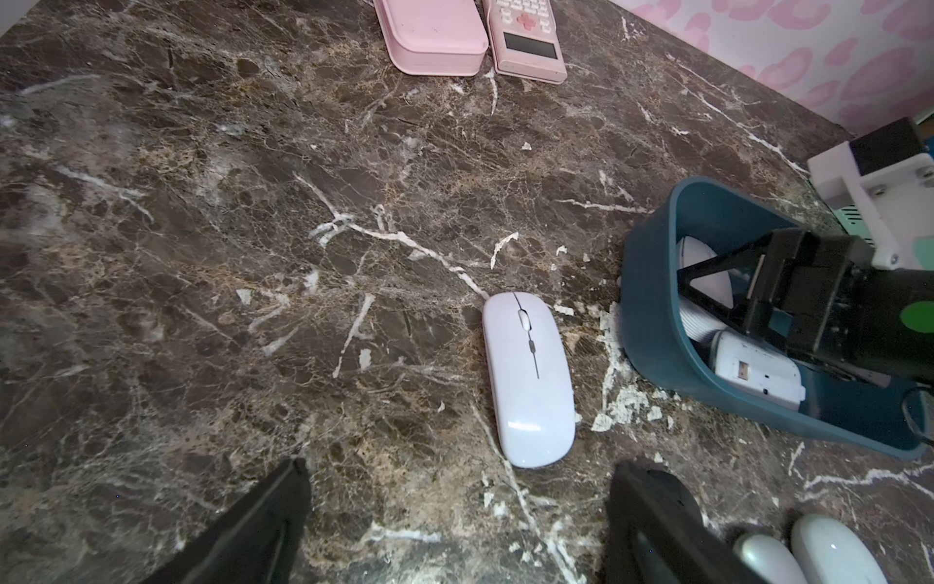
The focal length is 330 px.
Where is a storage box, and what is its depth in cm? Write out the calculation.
Location: (433, 31)
Endpoints: (384, 38), (487, 38)
Size in the image = 487 - 384 = 103 px
Real size ≈ 9.1 cm
Distance = focal length × real size / size in the image = 330 × 9.1 / 103 = 29.2 cm
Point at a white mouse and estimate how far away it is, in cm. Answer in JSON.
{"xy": [530, 375], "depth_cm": 21.4}
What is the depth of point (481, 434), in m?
0.219
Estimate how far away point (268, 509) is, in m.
0.074
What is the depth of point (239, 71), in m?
0.252
